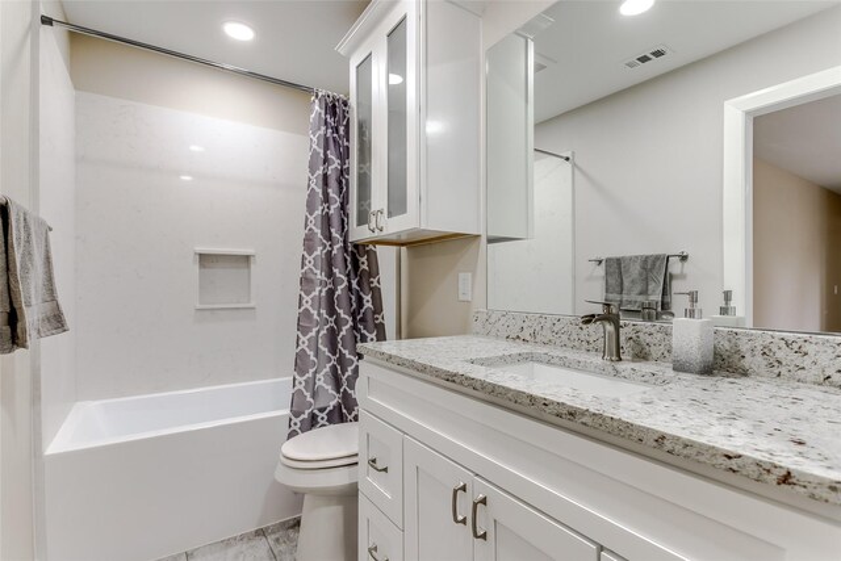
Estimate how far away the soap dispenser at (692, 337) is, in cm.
91.6
